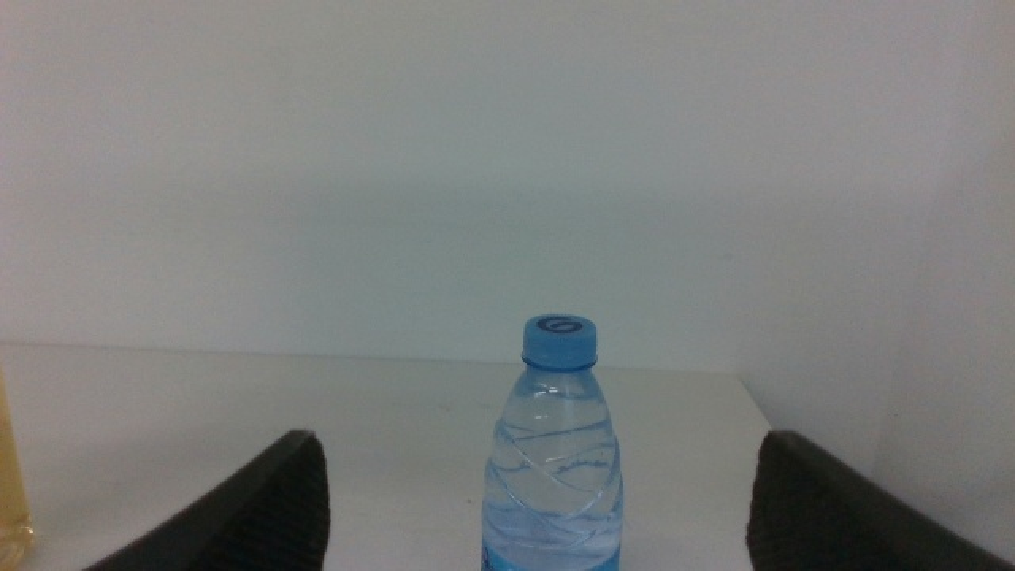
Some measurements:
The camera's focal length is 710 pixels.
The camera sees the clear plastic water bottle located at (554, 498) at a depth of 11.8 inches.
